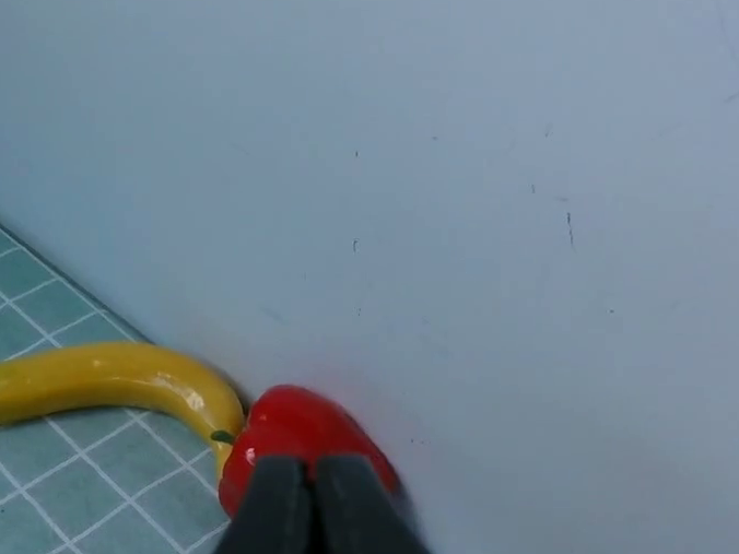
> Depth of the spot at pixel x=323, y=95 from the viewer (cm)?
43.4 centimetres
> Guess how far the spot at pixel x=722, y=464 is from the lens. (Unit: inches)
15.1 inches
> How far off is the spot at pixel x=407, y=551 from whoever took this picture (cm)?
9.2 centimetres
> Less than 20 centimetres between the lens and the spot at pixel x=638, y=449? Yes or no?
no
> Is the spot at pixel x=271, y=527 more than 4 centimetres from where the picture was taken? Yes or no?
yes
